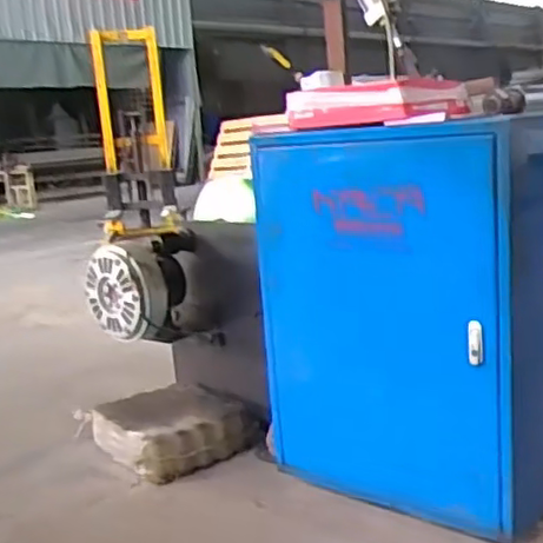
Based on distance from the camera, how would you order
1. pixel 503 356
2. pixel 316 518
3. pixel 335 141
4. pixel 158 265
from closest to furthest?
1. pixel 503 356
2. pixel 335 141
3. pixel 316 518
4. pixel 158 265

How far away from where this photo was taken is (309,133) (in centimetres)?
167.6

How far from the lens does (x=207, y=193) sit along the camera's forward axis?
2712 millimetres

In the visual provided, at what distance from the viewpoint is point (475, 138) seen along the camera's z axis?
1.451 metres

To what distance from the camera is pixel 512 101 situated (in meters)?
1.677

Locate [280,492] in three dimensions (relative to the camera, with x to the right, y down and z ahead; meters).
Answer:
(0.024, 0.568, 1.937)

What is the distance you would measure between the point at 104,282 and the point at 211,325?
0.375 m

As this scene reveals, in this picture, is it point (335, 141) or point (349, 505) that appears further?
point (349, 505)

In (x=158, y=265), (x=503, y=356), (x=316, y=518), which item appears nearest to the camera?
(x=503, y=356)

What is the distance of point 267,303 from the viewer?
179.9cm

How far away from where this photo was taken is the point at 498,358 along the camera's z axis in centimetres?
145.8

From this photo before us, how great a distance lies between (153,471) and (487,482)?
3.016ft

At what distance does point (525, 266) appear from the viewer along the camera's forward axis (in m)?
1.521

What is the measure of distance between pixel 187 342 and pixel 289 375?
59.0cm

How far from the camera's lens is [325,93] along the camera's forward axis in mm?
1645

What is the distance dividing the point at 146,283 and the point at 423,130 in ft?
3.424

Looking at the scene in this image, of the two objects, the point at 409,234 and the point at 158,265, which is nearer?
the point at 409,234

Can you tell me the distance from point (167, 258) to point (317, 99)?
2.831ft

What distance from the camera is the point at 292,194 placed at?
1.748 meters

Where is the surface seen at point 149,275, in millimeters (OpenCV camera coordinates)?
(-358, 11, 2248)

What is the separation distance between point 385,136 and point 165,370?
4.966 ft

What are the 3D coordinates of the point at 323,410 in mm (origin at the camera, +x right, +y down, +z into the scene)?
(130, 348, 1895)

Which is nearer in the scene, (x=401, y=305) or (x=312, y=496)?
(x=401, y=305)
